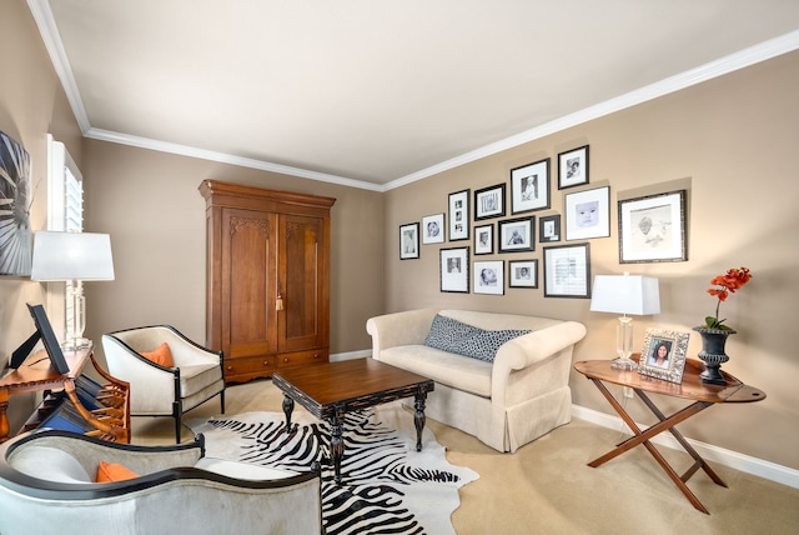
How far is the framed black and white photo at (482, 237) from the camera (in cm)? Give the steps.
Edge pixels: (484, 224), (484, 254)
True size ≈ 32.6 cm
Size in the image = 254 - 224 = 30 px
Focal length ≈ 370 px
Depth = focal length * true size / size in the image = 370 * 32.6 / 30 = 402.1 cm
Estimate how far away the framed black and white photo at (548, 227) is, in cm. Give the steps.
Edge pixels: (550, 215), (550, 242)
True size ≈ 25.3 cm
Size in the image = 242 - 215 = 27 px
Depth = focal length * true size / size in the image = 370 * 25.3 / 27 = 346.7 cm
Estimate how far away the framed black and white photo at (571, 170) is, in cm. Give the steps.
Edge pixels: (573, 148), (573, 187)
True size ≈ 33.6 cm
Size in the image = 187 - 148 = 39 px
Depth = focal length * true size / size in the image = 370 * 33.6 / 39 = 318.8 cm
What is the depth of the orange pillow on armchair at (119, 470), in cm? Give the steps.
Edge pixels: (96, 475), (138, 475)
True size ≈ 12.3 cm
Size in the image = 138 - 96 = 42 px
Depth = focal length * true size / size in the image = 370 * 12.3 / 42 = 108.4 cm
